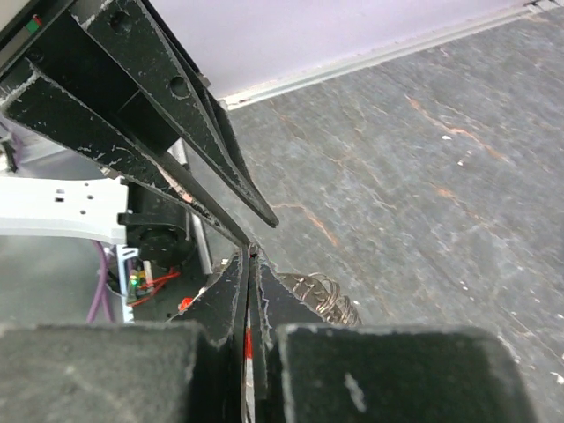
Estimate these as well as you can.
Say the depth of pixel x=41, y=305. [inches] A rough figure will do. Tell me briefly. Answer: Pixel x=41, y=305 appears at a camera distance of 20in.
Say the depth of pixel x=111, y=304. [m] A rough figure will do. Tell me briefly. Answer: The range from the camera to pixel x=111, y=304 is 0.49m.
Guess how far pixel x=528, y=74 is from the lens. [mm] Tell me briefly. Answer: The range from the camera to pixel x=528, y=74 is 626mm.
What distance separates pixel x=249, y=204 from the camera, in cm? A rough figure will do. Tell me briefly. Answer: The distance between the lens and pixel x=249, y=204 is 18cm.
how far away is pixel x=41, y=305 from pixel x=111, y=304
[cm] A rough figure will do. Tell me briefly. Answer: From pixel x=111, y=304 to pixel x=41, y=305 it is 10cm.
